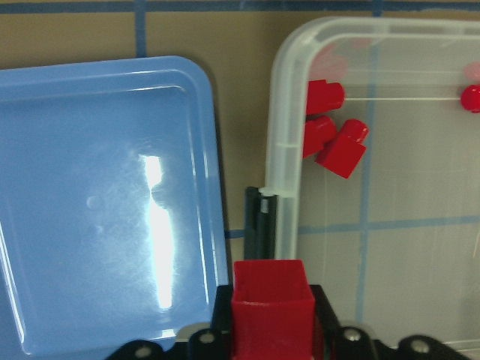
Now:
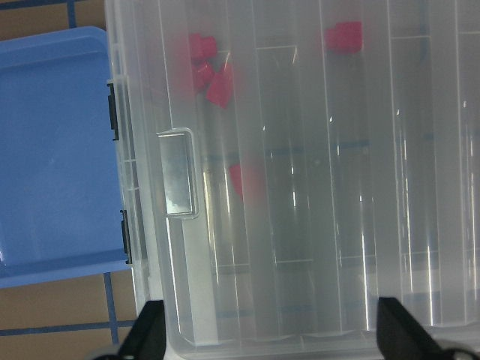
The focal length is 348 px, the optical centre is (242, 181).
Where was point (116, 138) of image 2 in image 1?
hidden
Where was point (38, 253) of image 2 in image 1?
[76, 342]
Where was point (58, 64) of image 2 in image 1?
[117, 99]
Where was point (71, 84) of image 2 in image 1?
[134, 128]
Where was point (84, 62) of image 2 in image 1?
[154, 100]
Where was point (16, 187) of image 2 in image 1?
[48, 259]
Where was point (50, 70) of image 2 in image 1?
[104, 107]
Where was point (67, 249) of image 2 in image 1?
[115, 337]
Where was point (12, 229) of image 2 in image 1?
[41, 311]
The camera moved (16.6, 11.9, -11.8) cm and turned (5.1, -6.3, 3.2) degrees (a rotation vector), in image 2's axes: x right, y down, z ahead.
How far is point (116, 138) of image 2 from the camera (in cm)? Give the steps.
Same point in image 1: hidden, so can't triangulate
Estimated depth ≈ 30.1 cm
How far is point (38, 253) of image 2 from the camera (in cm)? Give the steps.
Same point in image 1: (76, 342)
Lens distortion: small
Without the rotation = (76, 342) rotated by (-5.1, 6.3, -3.2) degrees = (124, 381)
Parallax in y = 381 - 253 = 128 px
Pixels from centre = 381 - 181 = 200 px
Depth = (focal length * move down - pixels from centre * move ahead) / parallax = (348 * 11.9 - 200 * (-11.8)) / 128 = (4141.2 - (-2360)) / 128 = 6501.2 / 128 = 50.8 cm
